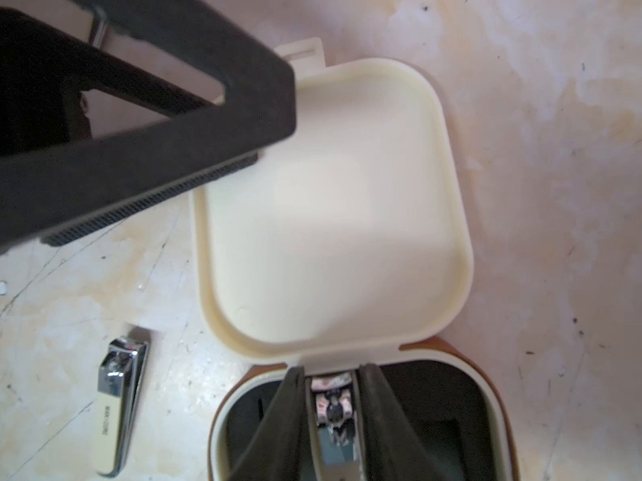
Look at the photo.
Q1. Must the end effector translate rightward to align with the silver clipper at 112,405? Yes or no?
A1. No.

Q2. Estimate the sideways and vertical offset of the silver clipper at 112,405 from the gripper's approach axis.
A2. Left 92 mm, down 22 mm.

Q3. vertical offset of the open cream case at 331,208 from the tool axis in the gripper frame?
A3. Up 45 mm.

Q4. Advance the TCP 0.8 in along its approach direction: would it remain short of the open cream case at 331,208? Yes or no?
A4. Yes.

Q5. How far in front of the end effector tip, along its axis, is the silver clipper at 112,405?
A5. 9 mm.

